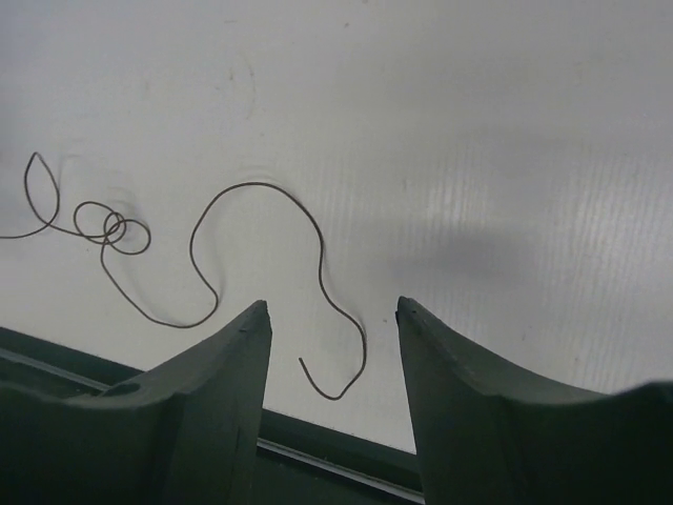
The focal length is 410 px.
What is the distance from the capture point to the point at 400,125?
242 millimetres

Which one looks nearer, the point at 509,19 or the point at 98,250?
the point at 509,19

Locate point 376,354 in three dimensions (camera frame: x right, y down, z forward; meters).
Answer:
(0.026, 0.063, 0.264)

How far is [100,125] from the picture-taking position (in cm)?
32.9

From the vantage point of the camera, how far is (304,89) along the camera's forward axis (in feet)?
0.857

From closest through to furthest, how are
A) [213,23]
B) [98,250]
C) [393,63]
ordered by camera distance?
[393,63] → [213,23] → [98,250]

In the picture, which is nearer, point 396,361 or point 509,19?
point 509,19

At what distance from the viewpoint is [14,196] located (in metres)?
0.378

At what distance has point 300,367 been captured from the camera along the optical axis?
0.286m

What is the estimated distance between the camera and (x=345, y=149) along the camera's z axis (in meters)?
0.256

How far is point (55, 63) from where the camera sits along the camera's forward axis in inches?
13.38

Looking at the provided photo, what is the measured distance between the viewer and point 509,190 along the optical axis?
0.739 feet

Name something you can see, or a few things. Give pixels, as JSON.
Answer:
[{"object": "cable", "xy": [334, 398]}]

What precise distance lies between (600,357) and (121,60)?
1.264ft

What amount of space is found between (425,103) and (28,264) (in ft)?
1.264

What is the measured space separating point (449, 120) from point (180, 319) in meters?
0.243

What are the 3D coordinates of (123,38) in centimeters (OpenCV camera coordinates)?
(-16.4, -16.7, 31.0)

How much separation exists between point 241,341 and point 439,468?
5.5 centimetres
